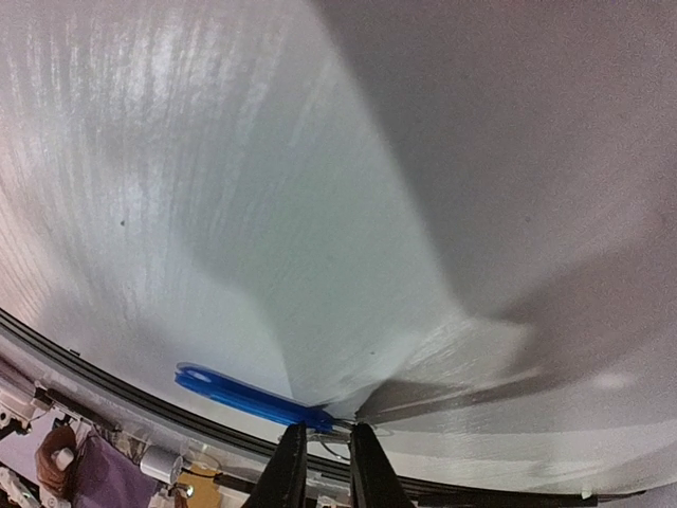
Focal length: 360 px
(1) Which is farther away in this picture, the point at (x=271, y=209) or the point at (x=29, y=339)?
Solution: The point at (x=29, y=339).
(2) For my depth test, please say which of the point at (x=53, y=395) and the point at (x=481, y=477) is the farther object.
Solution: The point at (x=53, y=395).
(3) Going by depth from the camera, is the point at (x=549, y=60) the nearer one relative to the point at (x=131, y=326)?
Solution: Yes.
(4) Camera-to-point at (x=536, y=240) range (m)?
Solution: 0.032 m.
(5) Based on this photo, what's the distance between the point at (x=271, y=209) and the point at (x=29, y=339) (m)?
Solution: 0.203 m.
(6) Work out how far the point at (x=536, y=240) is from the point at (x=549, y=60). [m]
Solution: 0.018 m.
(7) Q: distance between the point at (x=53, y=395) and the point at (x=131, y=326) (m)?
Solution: 0.456 m.
